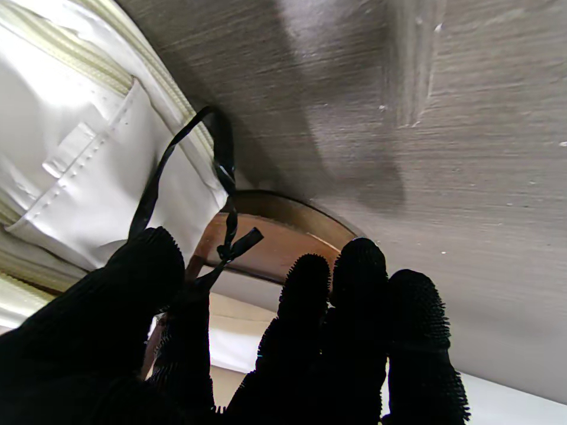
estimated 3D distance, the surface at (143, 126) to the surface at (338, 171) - 3.0 inches
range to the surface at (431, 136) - 3.9 inches
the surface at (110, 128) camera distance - 4.2 inches
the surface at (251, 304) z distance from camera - 18.9 inches
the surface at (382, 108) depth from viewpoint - 3.8 inches
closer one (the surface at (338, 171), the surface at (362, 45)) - The surface at (362, 45)
